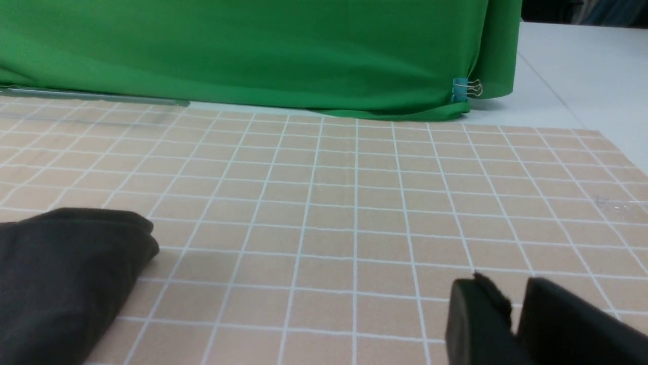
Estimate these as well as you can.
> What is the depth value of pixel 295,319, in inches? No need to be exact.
about 12 in
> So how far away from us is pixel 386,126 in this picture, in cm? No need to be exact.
about 55 cm
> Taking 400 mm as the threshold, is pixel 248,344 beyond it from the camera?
no
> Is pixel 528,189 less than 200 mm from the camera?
no
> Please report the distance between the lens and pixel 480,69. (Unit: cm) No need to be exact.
about 56 cm
